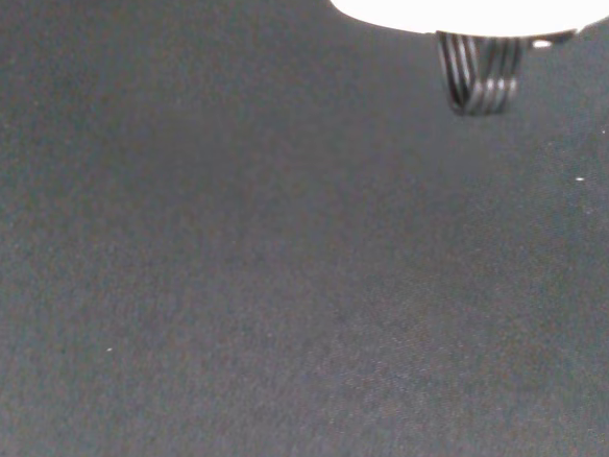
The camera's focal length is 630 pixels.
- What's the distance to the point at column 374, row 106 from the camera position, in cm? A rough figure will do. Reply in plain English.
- The distance from the camera to the point at column 374, row 106 is 23 cm.
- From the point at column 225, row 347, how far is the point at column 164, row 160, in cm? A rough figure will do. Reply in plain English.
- In the real scene, the point at column 225, row 347 and the point at column 164, row 160 are separated by 7 cm, point to point.
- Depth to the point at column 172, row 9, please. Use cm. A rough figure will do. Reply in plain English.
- From the viewpoint of this photo, the point at column 172, row 9 is 22 cm away.
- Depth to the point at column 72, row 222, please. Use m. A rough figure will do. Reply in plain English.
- The point at column 72, row 222 is at a depth of 0.23 m.
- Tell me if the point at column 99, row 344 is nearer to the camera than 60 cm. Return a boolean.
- true
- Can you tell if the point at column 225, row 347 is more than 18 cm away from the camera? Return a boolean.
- true
